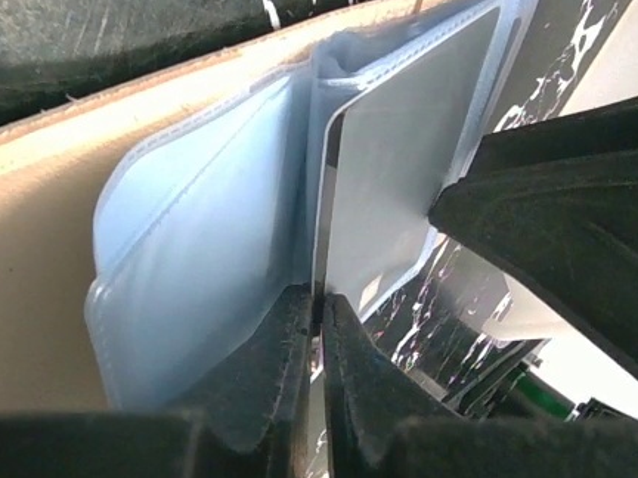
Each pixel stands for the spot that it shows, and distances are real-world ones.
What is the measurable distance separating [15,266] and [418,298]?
0.186 metres

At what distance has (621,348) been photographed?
0.151 metres

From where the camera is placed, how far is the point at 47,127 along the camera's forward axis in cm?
8.0

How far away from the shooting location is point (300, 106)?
114mm

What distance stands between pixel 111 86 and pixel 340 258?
6.9cm

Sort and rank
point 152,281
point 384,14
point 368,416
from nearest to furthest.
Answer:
point 368,416
point 152,281
point 384,14

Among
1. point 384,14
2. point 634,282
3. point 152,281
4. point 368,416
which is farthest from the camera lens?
point 634,282

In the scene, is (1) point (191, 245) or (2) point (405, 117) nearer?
(1) point (191, 245)

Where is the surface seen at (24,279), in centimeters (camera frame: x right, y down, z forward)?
(-4.1, 0.6, 9.0)

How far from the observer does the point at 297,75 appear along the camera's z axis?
4.32 inches

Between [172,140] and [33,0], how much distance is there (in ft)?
0.087

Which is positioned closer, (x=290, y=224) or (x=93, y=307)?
(x=93, y=307)

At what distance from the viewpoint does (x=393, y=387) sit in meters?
0.088

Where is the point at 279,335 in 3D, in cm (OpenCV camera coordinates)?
(-0.7, 1.7, 11.2)

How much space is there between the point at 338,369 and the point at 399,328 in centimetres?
16.5

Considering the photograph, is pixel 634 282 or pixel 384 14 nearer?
pixel 384 14

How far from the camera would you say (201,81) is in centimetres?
9.6

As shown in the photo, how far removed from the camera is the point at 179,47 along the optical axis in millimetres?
93

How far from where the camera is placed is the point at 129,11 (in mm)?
83

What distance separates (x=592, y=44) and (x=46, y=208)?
0.723 ft

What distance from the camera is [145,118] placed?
91 millimetres

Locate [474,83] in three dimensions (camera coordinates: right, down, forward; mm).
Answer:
(38, -38, 156)

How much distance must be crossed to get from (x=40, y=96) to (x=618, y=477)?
3.00 inches
